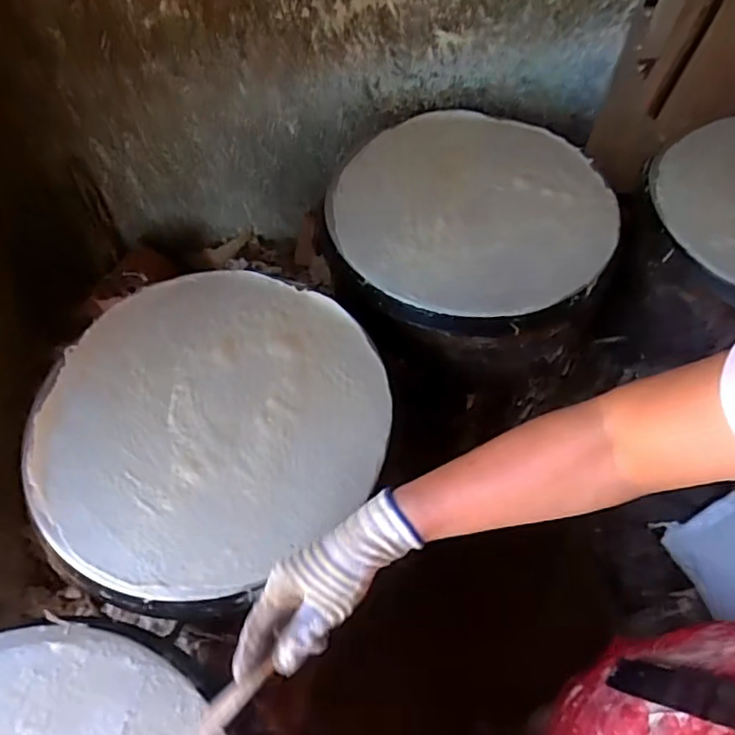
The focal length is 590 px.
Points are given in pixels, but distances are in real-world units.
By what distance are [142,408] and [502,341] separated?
1.379 feet

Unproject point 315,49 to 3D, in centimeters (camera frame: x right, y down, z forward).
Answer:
(-7.8, -47.9, 89.3)

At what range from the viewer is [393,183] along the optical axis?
804mm

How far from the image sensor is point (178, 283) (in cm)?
71.1

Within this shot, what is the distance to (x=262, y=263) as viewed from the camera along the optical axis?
1149 millimetres

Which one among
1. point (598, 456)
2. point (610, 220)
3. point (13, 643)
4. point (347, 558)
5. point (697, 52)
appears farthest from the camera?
point (697, 52)

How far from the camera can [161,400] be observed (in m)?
0.621

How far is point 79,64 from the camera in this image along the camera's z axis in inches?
34.15

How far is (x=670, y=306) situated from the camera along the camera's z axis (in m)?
0.828

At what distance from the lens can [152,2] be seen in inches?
32.04

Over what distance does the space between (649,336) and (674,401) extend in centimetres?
53.0

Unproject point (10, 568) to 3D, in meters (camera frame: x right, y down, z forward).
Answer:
(-0.603, 0.339, 1.004)

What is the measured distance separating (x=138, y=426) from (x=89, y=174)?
620 mm

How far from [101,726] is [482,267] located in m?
0.603

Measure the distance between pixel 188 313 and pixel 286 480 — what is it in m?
0.236

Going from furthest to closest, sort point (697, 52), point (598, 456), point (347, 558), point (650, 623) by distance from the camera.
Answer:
1. point (697, 52)
2. point (650, 623)
3. point (347, 558)
4. point (598, 456)

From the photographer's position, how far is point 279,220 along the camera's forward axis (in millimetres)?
1167

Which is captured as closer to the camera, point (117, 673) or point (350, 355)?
point (117, 673)

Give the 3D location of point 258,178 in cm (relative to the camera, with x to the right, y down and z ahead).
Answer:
(-19.9, -34.4, 108.0)

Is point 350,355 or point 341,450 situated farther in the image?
point 350,355

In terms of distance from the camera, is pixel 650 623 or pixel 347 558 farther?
pixel 650 623

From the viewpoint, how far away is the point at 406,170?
32.30 inches

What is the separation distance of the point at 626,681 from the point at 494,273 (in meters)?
0.451
